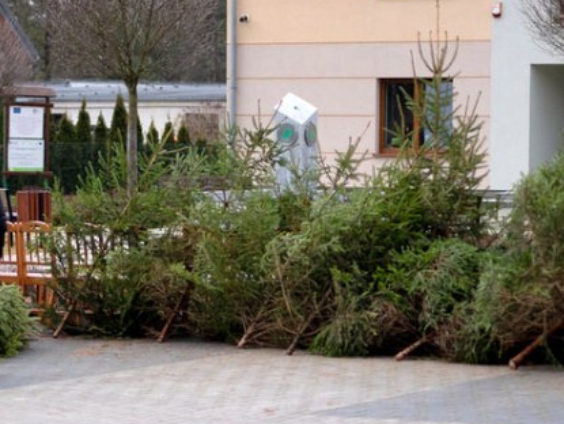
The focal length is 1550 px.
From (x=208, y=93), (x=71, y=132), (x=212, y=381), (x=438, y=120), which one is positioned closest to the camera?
(x=212, y=381)

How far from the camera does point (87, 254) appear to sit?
534 inches

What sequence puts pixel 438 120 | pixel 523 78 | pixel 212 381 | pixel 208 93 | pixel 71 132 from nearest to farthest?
pixel 212 381, pixel 438 120, pixel 523 78, pixel 71 132, pixel 208 93

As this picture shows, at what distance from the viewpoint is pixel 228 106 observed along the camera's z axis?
3167cm

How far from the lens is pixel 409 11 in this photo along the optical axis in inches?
1191

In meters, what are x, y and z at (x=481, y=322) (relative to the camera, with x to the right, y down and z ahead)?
(1.50, 0.83, 11.94)

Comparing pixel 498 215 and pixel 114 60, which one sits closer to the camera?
pixel 498 215

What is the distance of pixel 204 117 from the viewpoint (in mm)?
47009

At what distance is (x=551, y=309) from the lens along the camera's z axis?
1168 centimetres

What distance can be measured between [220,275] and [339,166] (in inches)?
58.0

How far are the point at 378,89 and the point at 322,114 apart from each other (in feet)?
4.10

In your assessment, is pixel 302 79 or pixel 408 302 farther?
pixel 302 79

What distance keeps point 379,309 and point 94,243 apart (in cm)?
266

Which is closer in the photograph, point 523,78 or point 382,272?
point 382,272

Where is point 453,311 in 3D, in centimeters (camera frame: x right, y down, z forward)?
(133, 77, 1233)

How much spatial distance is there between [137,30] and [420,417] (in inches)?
918

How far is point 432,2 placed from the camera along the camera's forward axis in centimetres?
3011

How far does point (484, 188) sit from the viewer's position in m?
13.2

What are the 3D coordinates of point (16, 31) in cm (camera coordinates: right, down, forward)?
(-777, -528, 4501)

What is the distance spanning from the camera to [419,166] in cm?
1310

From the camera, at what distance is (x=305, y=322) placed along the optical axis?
503 inches

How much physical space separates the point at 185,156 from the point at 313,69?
17447 millimetres

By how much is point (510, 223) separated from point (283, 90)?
19.2 m
